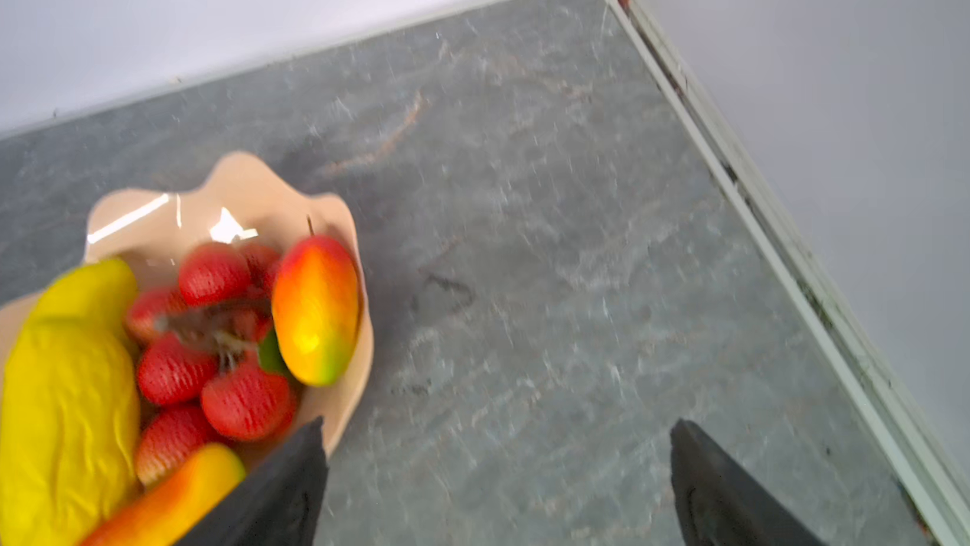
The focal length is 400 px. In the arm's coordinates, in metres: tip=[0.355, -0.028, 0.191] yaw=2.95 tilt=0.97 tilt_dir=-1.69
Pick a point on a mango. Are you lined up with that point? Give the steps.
Mango: at (315, 298)
Spot straight below the gripper: (521, 447)
Gap right in the picture: about -0.107 m
Gap up in the picture: about 0.068 m
Picture right, in the arm's axes = (cos(yaw), sin(yaw)) = (cos(2.95), sin(2.95)) = (-0.982, 0.190)
Picture up, in the arm's axes = (-sin(yaw), cos(yaw)) = (-0.190, -0.982)
Move = gap right * picture right + gap up * picture up = -0.107 * (-0.982, 0.190) + 0.068 * (-0.190, -0.982) = (0.092, -0.087) m
Target = tip + move = (0.355, -0.028) + (0.092, -0.087) = (0.447, -0.115) m
Distance to move = sqrt(0.092^2 + (-0.087)^2) = 0.127 m
Lined up (within 0.02 m)? 0.127 >= 0.02, so no
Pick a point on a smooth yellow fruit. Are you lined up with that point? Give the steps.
Smooth yellow fruit: at (71, 403)
Spot straight below the gripper: (521, 447)
Gap right in the picture: about -0.212 m
Gap up in the picture: about 0.019 m
Picture right, in the arm's axes = (cos(yaw), sin(yaw)) = (cos(2.95), sin(2.95)) = (-0.982, 0.190)
Picture up, in the arm's axes = (-sin(yaw), cos(yaw)) = (-0.190, -0.982)
Move = gap right * picture right + gap up * picture up = -0.212 * (-0.982, 0.190) + 0.019 * (-0.190, -0.982) = (0.205, -0.059) m
Target = tip + move = (0.355, -0.028) + (0.205, -0.059) = (0.560, -0.087) m
Distance to move = sqrt(0.205^2 + (-0.059)^2) = 0.213 m
Lined up (within 0.02 m)? 0.213 >= 0.02, so no
